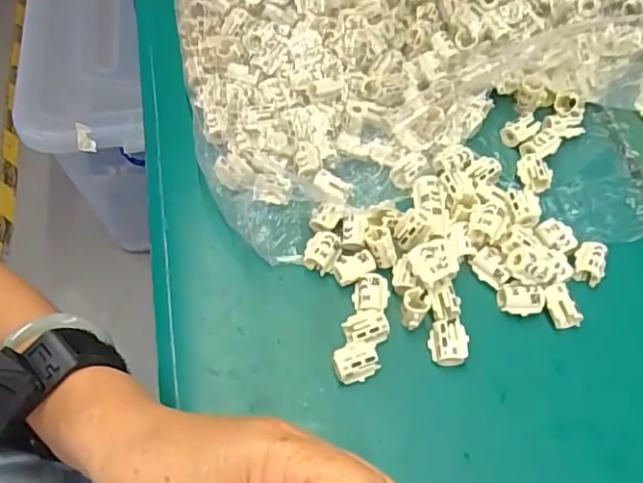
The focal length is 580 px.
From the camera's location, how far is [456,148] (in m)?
0.370

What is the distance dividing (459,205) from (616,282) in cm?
9.8

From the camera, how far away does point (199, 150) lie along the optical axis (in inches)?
14.12

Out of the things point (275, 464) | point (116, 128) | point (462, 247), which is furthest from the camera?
point (116, 128)

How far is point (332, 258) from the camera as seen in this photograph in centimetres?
32.7

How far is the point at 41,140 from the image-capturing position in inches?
33.42

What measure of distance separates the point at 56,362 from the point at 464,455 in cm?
20.3

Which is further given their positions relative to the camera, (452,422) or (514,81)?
(514,81)

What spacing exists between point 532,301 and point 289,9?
0.813 ft

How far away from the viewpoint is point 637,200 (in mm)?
364

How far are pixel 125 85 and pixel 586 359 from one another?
805 millimetres

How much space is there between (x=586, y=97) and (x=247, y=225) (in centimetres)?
24.7

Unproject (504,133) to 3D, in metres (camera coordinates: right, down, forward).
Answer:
(0.118, -0.069, 0.389)

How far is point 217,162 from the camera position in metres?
0.358

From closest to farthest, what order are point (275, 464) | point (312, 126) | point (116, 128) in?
point (275, 464) < point (312, 126) < point (116, 128)

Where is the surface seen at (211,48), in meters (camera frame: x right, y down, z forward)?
(-0.073, -0.126, 0.383)

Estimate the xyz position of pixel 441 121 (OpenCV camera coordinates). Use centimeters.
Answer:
(7.5, -7.5, 37.8)

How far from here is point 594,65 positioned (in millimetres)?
405

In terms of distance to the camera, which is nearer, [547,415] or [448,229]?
[547,415]

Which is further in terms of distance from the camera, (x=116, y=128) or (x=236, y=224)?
(x=116, y=128)

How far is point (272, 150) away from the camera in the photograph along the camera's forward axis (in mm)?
353

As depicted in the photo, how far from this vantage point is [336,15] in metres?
0.402

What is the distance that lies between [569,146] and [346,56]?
15.5 centimetres
